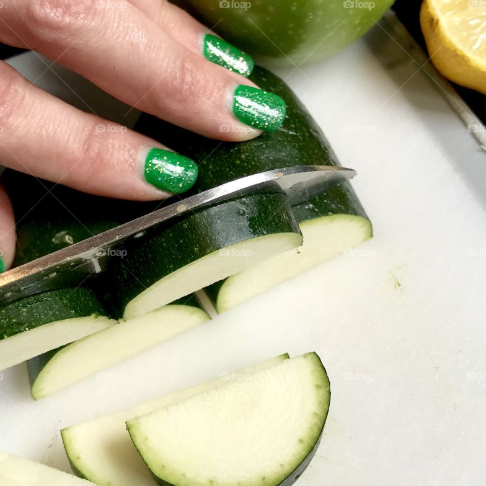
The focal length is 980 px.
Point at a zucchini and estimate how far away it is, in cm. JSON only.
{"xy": [269, 153], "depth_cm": 22.8}
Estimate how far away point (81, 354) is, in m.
0.228
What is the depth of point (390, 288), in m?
0.242
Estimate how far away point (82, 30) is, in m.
0.211
